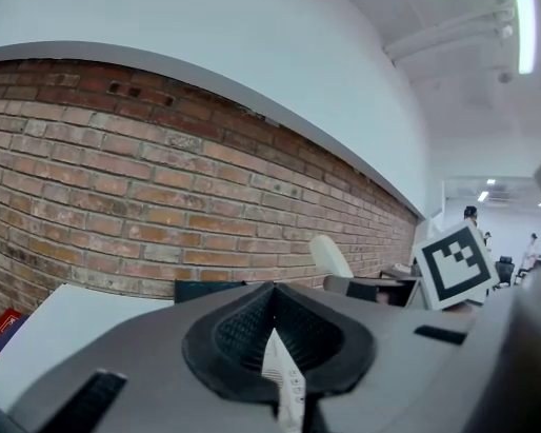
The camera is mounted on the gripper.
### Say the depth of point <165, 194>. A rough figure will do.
Roughly 17 inches.

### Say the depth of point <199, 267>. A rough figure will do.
Roughly 20 inches.

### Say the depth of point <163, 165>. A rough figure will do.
Roughly 16 inches.

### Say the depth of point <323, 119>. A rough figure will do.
Roughly 20 inches.

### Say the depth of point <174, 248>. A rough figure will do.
Roughly 18 inches.

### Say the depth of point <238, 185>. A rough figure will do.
Roughly 21 inches.

